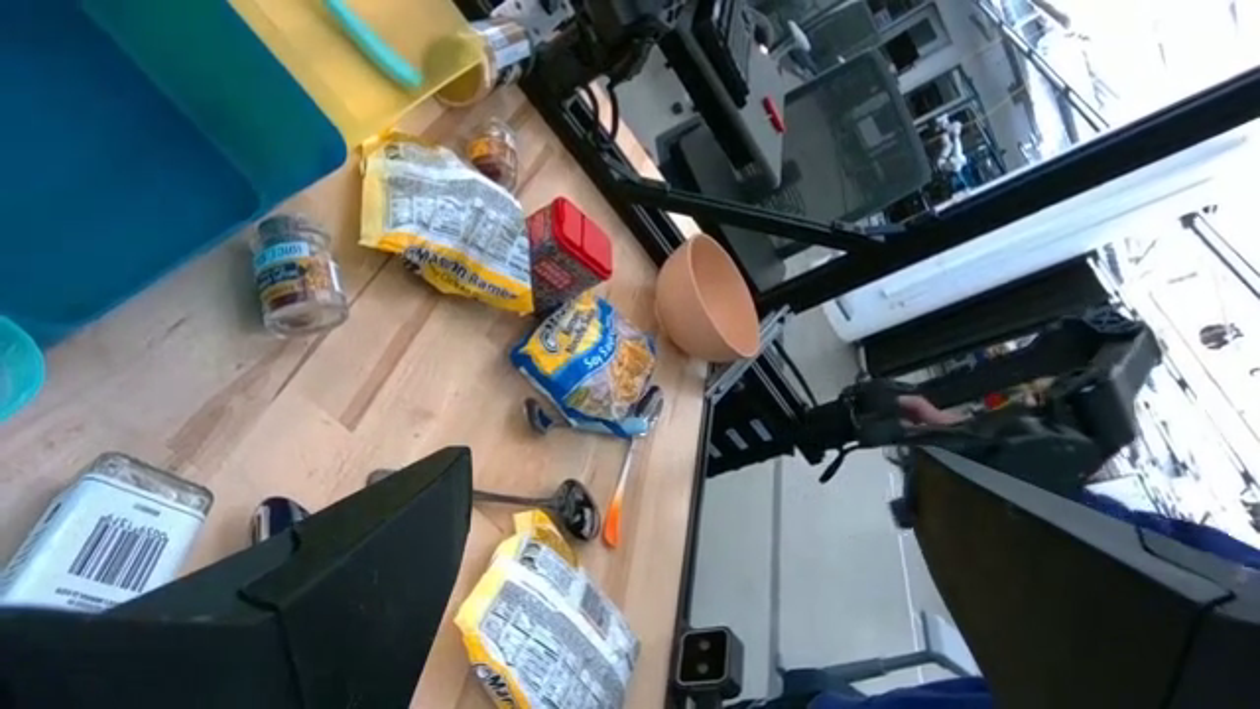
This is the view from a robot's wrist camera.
<question>Does the ramen packet at (583, 357) measure less than 20 cm from side to side?</question>
<answer>Yes.</answer>
<question>depth of the spice jar at (296, 266)
No need to be exact.</question>
<answer>32 cm.</answer>
<question>From end to end, how long is the spice jar at (296, 266)? No need to be exact.</question>
<answer>6 cm.</answer>
